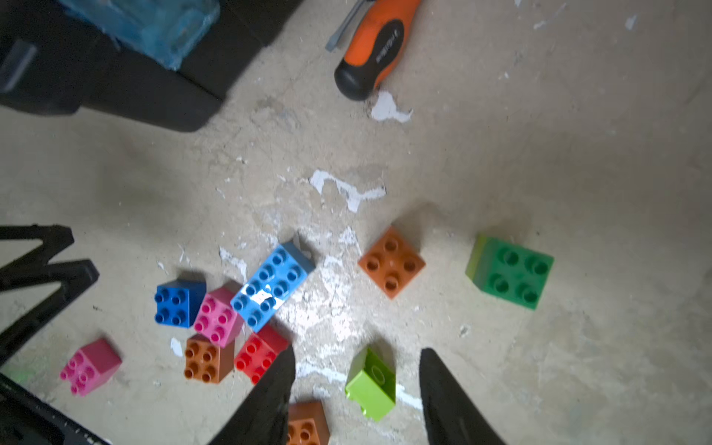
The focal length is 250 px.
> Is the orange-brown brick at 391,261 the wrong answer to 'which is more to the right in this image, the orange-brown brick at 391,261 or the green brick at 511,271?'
yes
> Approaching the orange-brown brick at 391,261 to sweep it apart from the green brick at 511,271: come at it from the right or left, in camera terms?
right
